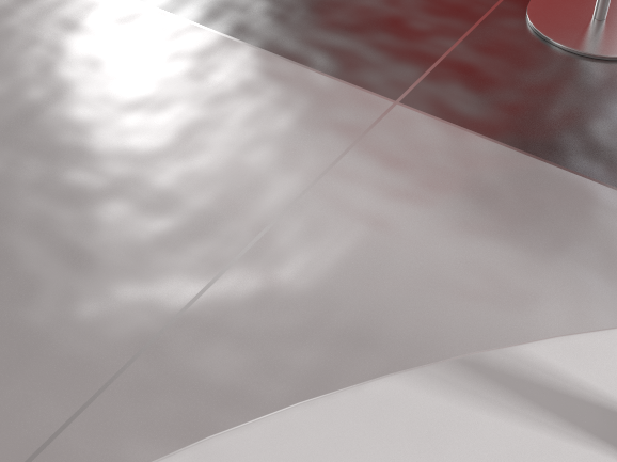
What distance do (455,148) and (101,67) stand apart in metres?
0.99

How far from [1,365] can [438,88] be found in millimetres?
1331

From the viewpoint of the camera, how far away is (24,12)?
278cm

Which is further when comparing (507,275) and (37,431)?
(507,275)

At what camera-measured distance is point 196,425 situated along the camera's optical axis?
1.76 m

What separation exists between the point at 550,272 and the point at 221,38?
119 cm

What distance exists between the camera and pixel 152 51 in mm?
2639

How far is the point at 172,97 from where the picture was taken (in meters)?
2.48

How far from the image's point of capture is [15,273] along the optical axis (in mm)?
2022

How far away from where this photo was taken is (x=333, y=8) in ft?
9.25

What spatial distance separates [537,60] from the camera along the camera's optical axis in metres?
2.63

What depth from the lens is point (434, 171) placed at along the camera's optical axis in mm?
2282

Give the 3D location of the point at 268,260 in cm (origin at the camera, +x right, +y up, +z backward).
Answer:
(-9, -6, -206)

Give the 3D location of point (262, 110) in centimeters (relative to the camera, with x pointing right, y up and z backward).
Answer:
(-12, 31, -245)

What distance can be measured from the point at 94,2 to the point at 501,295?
5.16ft

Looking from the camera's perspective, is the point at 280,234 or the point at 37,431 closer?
the point at 37,431

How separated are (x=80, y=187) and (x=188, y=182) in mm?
254

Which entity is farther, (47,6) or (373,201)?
(47,6)

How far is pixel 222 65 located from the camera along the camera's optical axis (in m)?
2.59

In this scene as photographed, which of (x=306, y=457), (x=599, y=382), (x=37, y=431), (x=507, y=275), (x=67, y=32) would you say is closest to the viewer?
(x=306, y=457)

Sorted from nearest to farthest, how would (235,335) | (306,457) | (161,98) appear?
(306,457), (235,335), (161,98)

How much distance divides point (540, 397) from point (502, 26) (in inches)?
85.9

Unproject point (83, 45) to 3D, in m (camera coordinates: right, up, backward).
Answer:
(-0.64, 0.53, -2.66)
